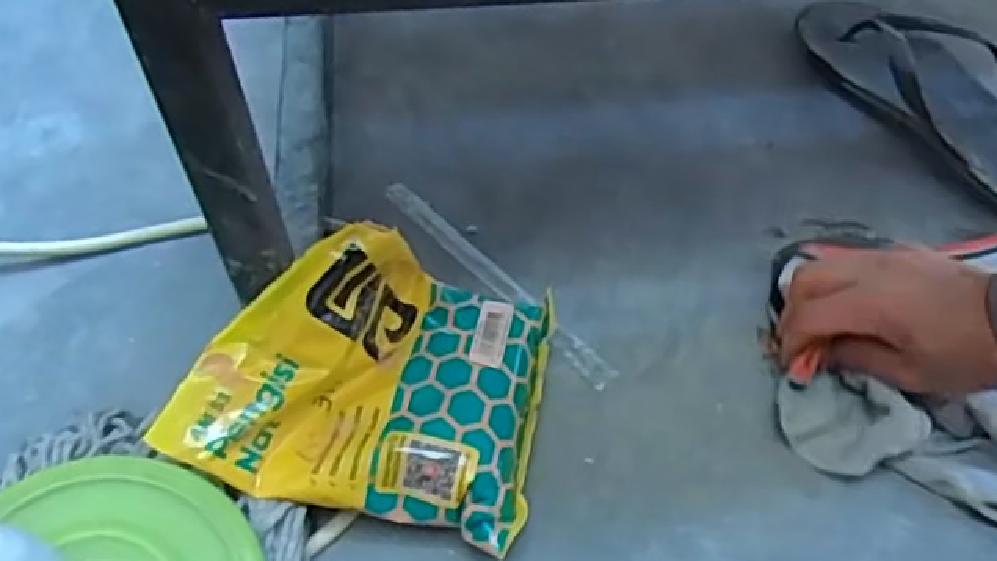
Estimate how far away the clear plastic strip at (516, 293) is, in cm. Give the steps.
Endpoints: (391, 184), (608, 382)
Physical span: about 19.7 cm
Span in the image = sqrt((608 - 391)^2 + (382 - 184)^2) = 294 px
Focal length: about 920 px
Depth = focal length * physical span / span in the image = 920 * 19.7 / 294 = 61.6 cm
